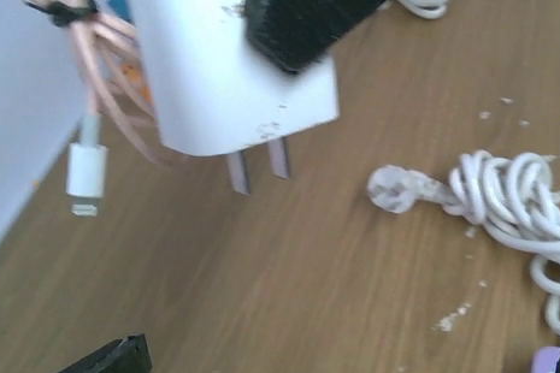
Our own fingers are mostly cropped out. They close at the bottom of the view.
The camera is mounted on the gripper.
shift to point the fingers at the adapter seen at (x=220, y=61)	1 in to the left, 2 in up
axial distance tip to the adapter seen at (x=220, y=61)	1 in
